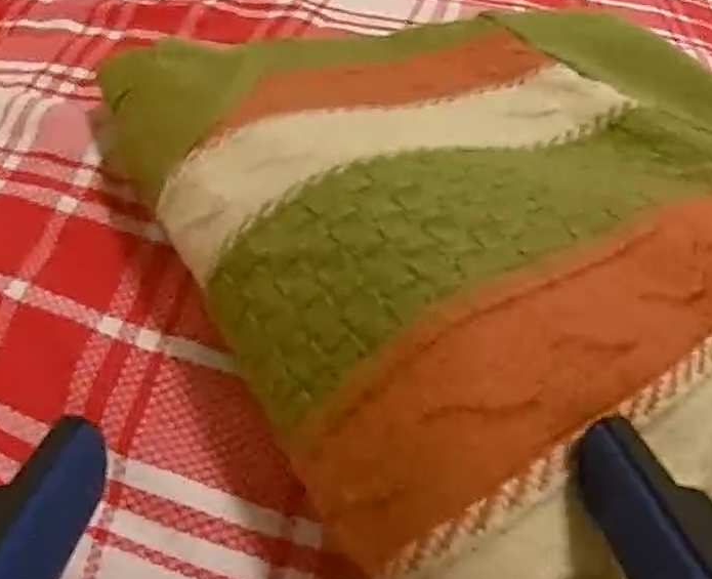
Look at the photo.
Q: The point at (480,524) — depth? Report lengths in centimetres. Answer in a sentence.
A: It's about 9.8 centimeters away.
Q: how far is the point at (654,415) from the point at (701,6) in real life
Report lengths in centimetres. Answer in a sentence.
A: The distance is about 41.3 centimeters.
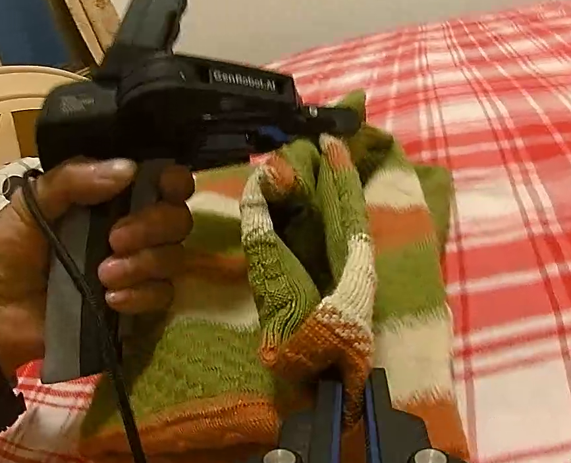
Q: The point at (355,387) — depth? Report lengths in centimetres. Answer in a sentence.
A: It's about 10.6 centimeters away.
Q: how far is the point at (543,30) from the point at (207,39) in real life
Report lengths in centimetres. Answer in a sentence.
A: The distance is about 158.1 centimeters.
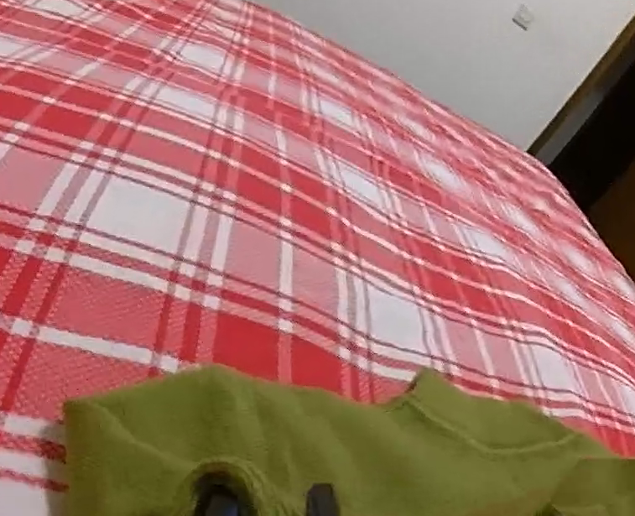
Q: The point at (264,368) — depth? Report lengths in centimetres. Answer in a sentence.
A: It's about 20.8 centimeters away.
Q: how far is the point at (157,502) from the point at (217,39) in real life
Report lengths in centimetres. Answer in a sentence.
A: The distance is about 56.7 centimeters.
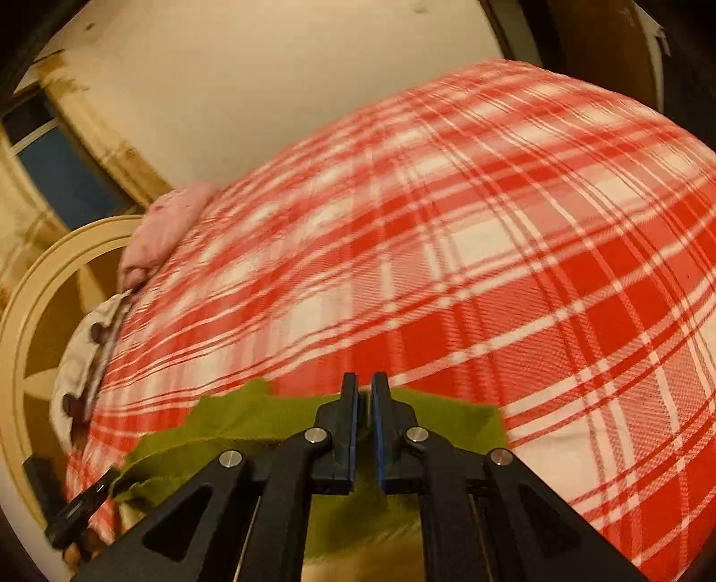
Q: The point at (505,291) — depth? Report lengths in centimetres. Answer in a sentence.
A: It's about 16.1 centimeters away.
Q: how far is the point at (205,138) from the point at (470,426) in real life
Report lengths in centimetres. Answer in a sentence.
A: The distance is about 177.5 centimeters.
